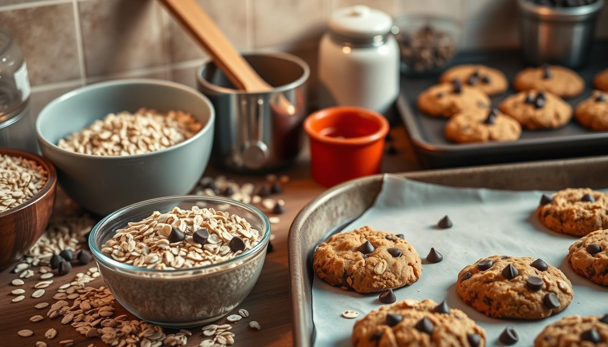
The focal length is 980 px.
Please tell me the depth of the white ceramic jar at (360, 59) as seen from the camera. Around 1032 mm.
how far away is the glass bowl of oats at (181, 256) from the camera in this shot Around 783 mm.
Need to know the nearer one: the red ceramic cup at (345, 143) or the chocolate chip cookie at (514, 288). The chocolate chip cookie.
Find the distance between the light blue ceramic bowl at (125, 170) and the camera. Around 883 mm.
